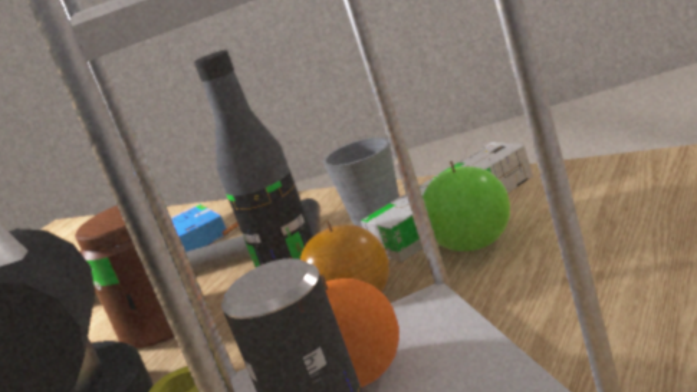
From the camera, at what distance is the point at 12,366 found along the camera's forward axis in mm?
548

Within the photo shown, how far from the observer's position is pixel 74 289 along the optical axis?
0.586 m

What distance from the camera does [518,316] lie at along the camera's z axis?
58.1cm

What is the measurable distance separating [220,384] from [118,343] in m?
0.350

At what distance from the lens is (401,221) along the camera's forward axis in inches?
28.08

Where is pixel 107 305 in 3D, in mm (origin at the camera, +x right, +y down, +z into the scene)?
(-220, 99, 709)

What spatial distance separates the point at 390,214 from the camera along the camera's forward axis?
28.89 inches

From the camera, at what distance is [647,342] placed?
1.674 ft

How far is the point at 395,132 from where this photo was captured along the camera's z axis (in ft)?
1.920

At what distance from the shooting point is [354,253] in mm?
630

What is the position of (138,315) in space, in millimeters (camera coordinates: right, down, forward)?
(-188, 107, 702)

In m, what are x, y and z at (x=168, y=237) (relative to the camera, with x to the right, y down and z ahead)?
(-0.127, 0.030, 0.554)

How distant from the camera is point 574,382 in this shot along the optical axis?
19.53 inches
